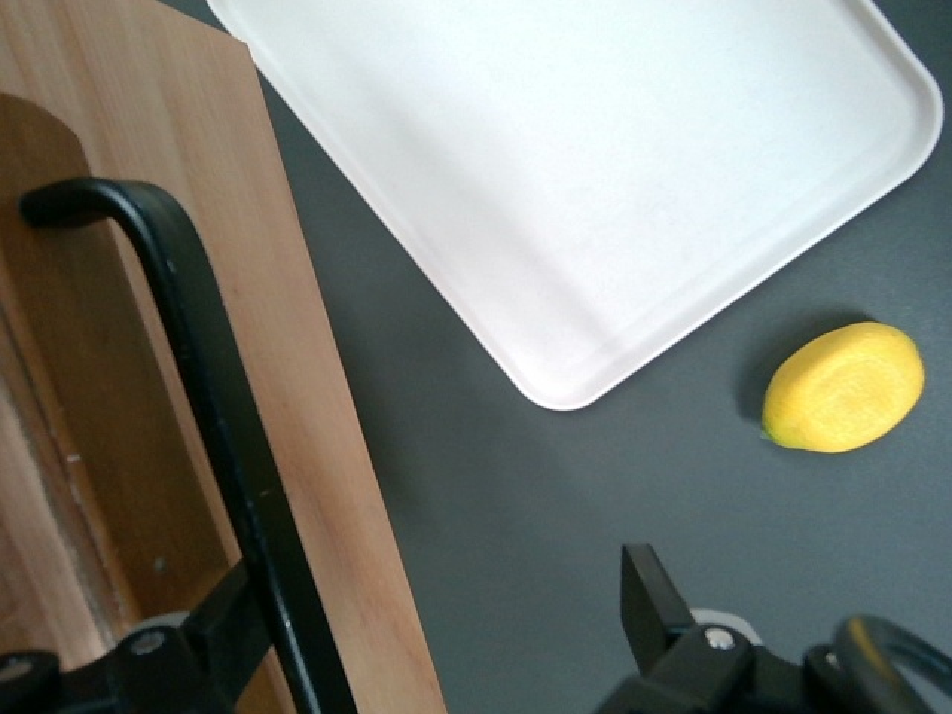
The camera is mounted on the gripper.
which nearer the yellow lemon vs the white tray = yellow lemon
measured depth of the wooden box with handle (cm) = 12
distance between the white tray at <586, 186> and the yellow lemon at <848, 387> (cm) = 18
